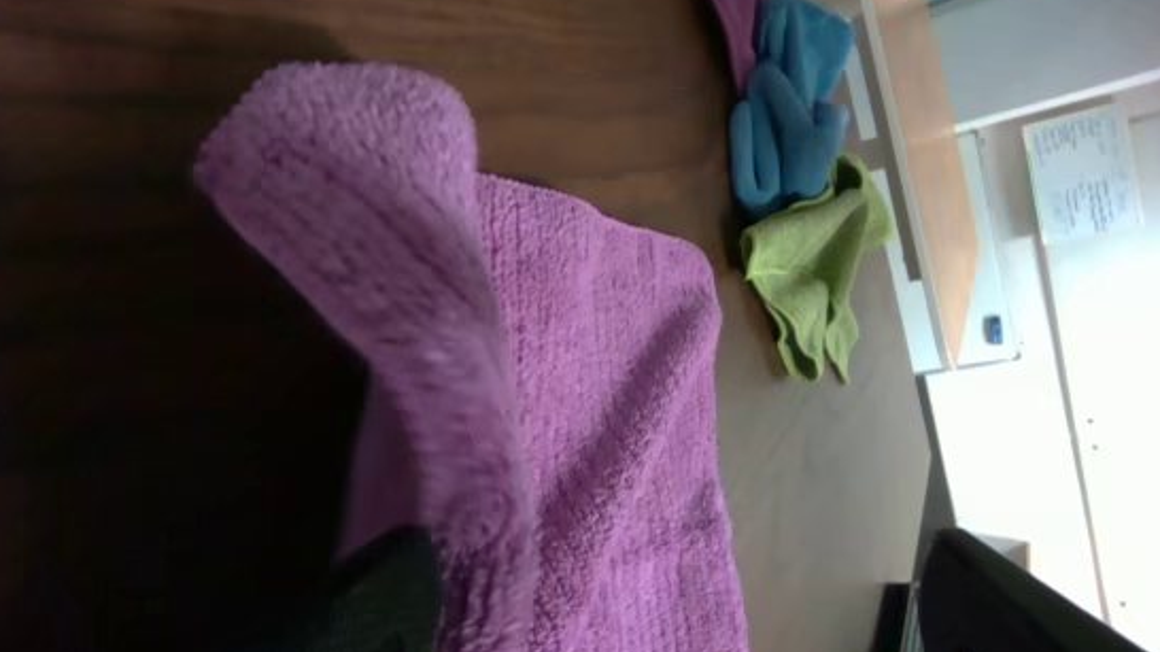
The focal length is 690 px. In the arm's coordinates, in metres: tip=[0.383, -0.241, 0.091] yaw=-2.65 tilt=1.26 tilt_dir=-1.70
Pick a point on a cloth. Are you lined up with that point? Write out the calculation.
Cloth: pixel (804, 245)
Spot straight below the gripper: (230, 577)
Offset right in the picture: about 0.297 m
Offset up in the picture: about 0.223 m
Picture right, in the arm's axes = (cos(yaw), sin(yaw)) = (cos(-2.65), sin(-2.65)) = (-0.882, -0.472)
Picture up, in the arm's axes = (-sin(yaw), cos(yaw)) = (0.472, -0.882)
Move = offset right * picture right + offset up * picture up = 0.297 * (-0.882, -0.472) + 0.223 * (0.472, -0.882) = (-0.157, -0.337) m
Target = tip + move = (0.383, -0.241) + (-0.157, -0.337) = (0.226, -0.578) m
Length of the move = sqrt((-0.157)^2 + (-0.337)^2) = 0.372 m
Lined up (within 0.02 m)? 0.372 >= 0.02, so no
